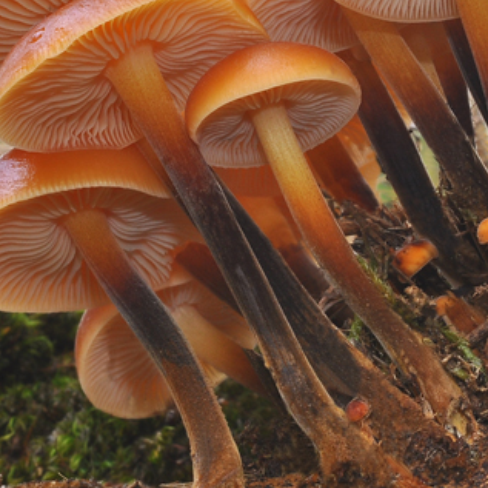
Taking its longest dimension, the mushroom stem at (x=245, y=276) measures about 0.066 m.
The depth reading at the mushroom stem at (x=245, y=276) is 0.137 m.
